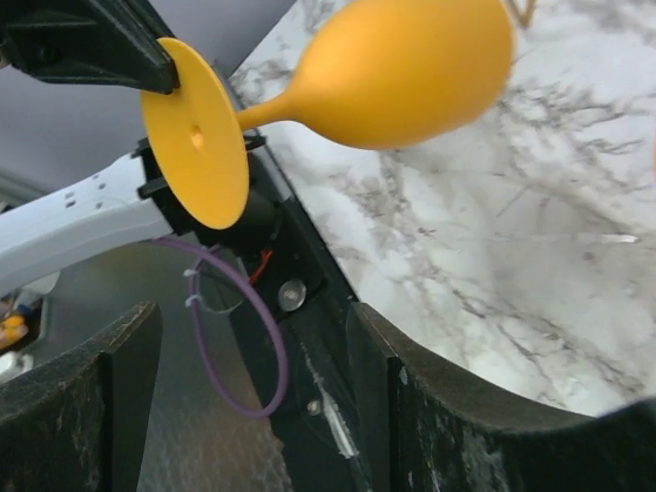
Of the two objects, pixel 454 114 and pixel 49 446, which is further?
pixel 454 114

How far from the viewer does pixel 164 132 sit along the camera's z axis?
0.677 feet

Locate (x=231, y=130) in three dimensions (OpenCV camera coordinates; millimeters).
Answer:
(-34, -40, 175)

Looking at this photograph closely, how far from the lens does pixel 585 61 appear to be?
0.39 meters

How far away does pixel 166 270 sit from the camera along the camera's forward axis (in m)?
0.59

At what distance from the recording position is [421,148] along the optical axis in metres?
0.44

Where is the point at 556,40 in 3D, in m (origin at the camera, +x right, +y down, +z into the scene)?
(0.172, -0.155, 0.403)

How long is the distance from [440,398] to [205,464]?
0.45 m

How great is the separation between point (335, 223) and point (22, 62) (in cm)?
30.5

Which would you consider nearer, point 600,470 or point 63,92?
point 600,470

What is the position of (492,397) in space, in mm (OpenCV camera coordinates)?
(25, 23, 81)

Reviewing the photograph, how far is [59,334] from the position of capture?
0.70 metres

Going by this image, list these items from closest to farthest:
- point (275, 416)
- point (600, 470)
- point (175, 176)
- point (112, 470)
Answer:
1. point (600, 470)
2. point (112, 470)
3. point (175, 176)
4. point (275, 416)

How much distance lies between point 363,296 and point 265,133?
0.24 m

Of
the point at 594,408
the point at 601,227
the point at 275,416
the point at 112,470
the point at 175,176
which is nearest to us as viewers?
the point at 112,470

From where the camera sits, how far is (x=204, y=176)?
199mm

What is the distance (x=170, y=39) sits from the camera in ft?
0.58

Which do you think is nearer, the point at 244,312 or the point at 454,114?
the point at 454,114

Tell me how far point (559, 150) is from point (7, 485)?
38.6 centimetres

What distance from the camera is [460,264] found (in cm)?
38.8

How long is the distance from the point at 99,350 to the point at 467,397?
0.231 ft

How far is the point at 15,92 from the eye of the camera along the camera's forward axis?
584 millimetres

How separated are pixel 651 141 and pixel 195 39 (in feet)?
1.71
